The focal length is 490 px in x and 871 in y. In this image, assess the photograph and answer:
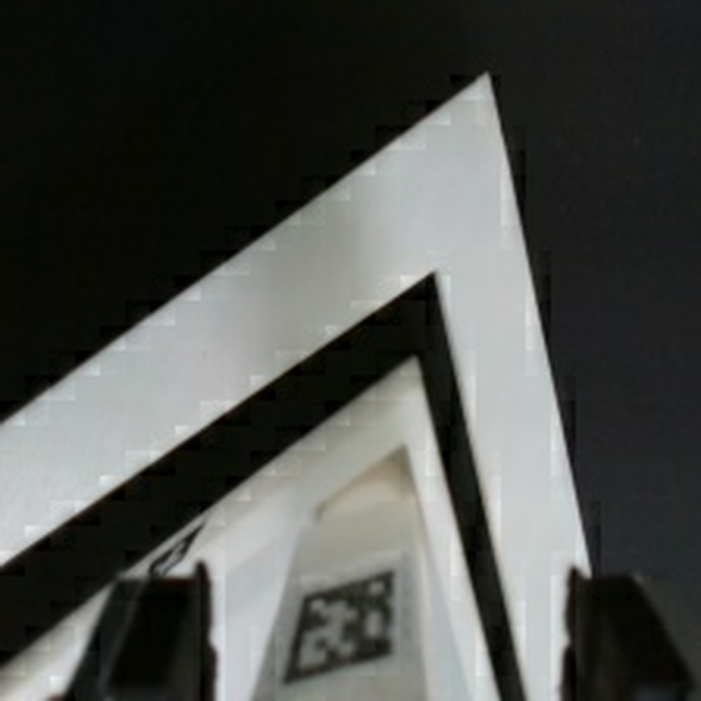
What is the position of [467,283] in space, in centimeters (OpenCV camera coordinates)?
(2.8, -0.9, 12.2)

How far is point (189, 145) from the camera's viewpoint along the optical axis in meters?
0.152

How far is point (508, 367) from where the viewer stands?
0.402 feet

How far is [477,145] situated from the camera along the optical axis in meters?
0.119

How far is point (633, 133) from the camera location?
0.141 m

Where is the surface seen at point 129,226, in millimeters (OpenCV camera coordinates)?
(-70, -21, 155)

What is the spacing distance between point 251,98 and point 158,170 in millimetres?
32

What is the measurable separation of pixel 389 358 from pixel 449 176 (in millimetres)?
29

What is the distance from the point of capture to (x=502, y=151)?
0.119 m

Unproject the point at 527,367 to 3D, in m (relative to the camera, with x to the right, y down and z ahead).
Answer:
(0.042, 0.003, 0.122)

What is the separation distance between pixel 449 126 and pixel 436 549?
0.061 metres

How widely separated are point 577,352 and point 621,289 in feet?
0.052

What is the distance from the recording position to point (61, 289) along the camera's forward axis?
158 millimetres

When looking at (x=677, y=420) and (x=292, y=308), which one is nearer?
(x=292, y=308)

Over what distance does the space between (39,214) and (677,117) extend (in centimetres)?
19.2

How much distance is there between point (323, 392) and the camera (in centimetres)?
12.7

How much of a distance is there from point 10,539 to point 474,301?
0.131 m

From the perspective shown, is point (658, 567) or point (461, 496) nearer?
point (461, 496)

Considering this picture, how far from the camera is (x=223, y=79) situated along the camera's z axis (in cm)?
14.9

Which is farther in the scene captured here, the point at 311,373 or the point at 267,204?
the point at 267,204

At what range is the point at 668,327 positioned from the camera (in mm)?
145
